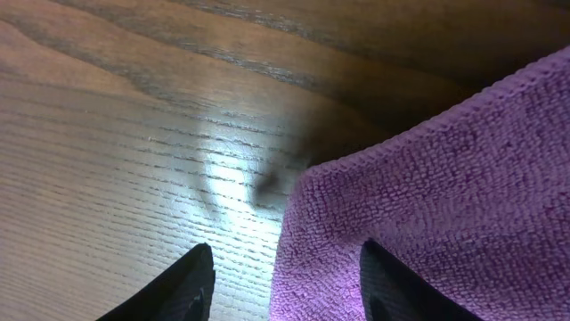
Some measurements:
- Is the purple terry cloth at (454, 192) sitting left or right of the fingertips?
- Right, I think.
- I want to know how far the purple terry cloth is from the camera.
- 8.1 cm from the camera.
- To aim straight at the purple terry cloth, how far up or down in the gripper's own frame should the gripper travel?
- Around 2.9 cm up, I think.
